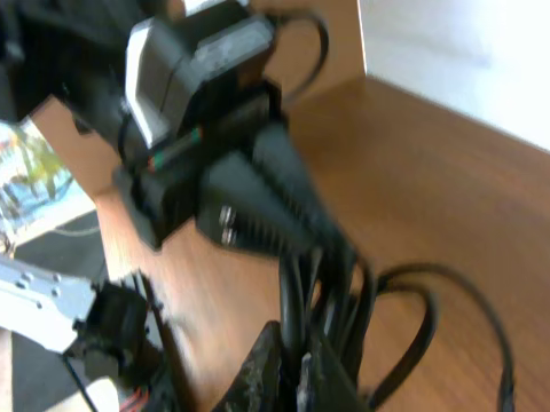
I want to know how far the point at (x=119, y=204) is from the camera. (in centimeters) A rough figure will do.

Depth: 86cm.

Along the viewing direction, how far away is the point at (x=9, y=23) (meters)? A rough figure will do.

I'd say 0.20m.

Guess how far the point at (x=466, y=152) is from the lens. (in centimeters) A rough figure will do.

It's about 71cm away.

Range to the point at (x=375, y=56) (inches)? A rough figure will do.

Approximately 39in.

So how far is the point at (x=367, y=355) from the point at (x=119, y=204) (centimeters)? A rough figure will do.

My estimate is 64cm.

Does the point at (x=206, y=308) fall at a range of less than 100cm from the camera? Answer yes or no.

Yes

